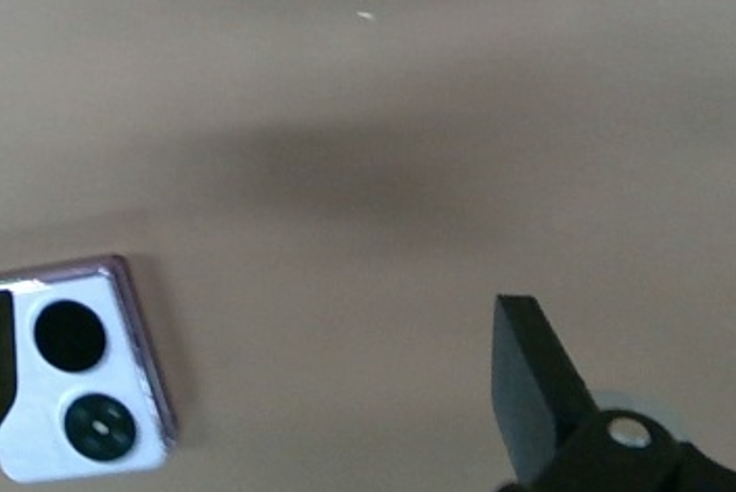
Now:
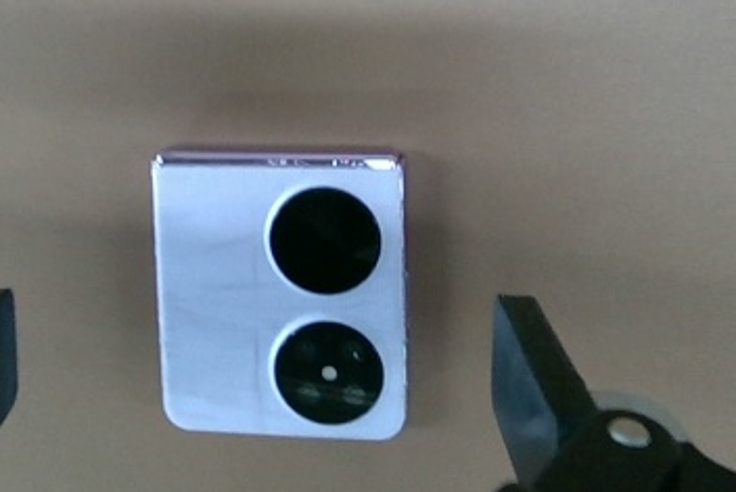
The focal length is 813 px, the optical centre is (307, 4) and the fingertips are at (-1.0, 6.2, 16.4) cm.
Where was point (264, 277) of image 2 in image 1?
[38, 368]
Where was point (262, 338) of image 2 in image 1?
[49, 410]
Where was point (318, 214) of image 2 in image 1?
[61, 319]
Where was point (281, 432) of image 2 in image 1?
[82, 473]
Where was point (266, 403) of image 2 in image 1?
[66, 454]
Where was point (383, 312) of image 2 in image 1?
[123, 379]
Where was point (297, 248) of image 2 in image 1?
[54, 344]
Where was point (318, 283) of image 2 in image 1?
[74, 366]
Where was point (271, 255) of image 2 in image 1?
[38, 353]
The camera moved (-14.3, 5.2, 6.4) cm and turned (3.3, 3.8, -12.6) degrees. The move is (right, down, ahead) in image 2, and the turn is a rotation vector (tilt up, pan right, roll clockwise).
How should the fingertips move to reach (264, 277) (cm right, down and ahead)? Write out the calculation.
Same point in image 1: (38, 368)
Lens distortion: small
Without the rotation = (38, 368) rotated by (-3.3, -3.8, 12.6) degrees = (-114, 359)
Disparity in x = -114 − 264 = -378 px
Pixels from centre = -114 − 307 = -421 px
Depth = (focal length × move right − pixels from centre × move ahead) / disparity = (813 × (-14.3) − (-421) × 6.4) / (-378) = (-11625.9 − (-2694.4)) / (-378) = -8931.5 / (-378) = 23.6 cm
Right of the camera = (x − centre x) × depth / focal length = (264 − 307) × 23.6 / 813 = -1.2 cm
Down from the camera = (y − centre y) × depth / focal length = (277 − 4) × 23.6 / 813 = 7.9 cm
Offset = (right, down, depth) − fingertips = (-1.2, 7.9, 23.6) − (-1.0, 6.2, 16.4) = (-0.2, 1.7, 7.2) cm
Between the fingers? no
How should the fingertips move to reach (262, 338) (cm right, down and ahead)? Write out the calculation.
Same point in image 1: (49, 410)
Lens distortion: small
Without the rotation = (49, 410) rotated by (-3.3, -3.8, 12.6) degrees = (-113, 405)
Disparity in x = -113 − 262 = -375 px
Pixels from centre = -113 − 307 = -420 px
Depth = (focal length × move right − pixels from centre × move ahead) / disparity = (813 × (-14.3) − (-420) × 6.4) / (-375) = (-11625.9 − (-2688)) / (-375) = -8937.9 / (-375) = 23.8 cm
Right of the camera = (x − centre x) × depth / focal length = (262 − 307) × 23.8 / 813 = -1.3 cm
Down from the camera = (y − centre y) × depth / focal length = (338 − 4) × 23.8 / 813 = 9.8 cm
Offset = (right, down, depth) − fingertips = (-1.3, 9.8, 23.8) − (-1.0, 6.2, 16.4) = (-0.3, 3.6, 7.4) cm
Between the fingers? no
